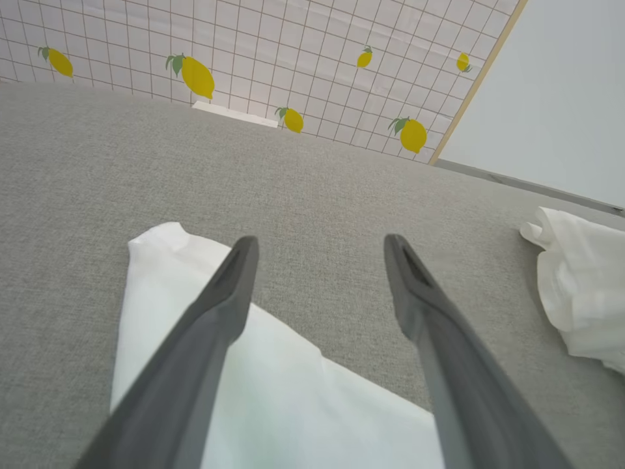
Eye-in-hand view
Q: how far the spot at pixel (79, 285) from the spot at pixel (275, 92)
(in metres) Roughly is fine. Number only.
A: 0.75
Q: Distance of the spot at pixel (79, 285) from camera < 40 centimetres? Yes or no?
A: Yes.
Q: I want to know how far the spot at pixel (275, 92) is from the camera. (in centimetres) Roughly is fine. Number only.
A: 80
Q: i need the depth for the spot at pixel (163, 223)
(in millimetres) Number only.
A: 206
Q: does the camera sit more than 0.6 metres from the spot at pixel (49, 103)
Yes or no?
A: No.
